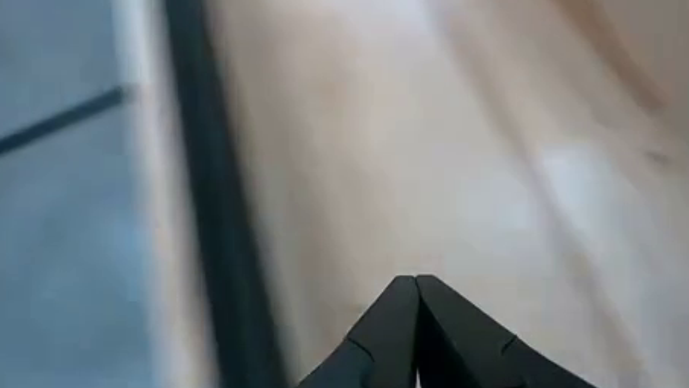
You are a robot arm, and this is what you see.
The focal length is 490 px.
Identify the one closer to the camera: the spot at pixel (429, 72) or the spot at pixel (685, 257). spot at pixel (685, 257)
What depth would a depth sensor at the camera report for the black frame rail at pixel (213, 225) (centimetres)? 17.4
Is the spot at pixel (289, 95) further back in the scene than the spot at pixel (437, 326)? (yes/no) Yes.
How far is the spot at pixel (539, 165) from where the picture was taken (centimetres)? 15.2
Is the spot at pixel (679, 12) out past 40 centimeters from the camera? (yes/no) No.
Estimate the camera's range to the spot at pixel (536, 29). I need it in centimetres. 17.1
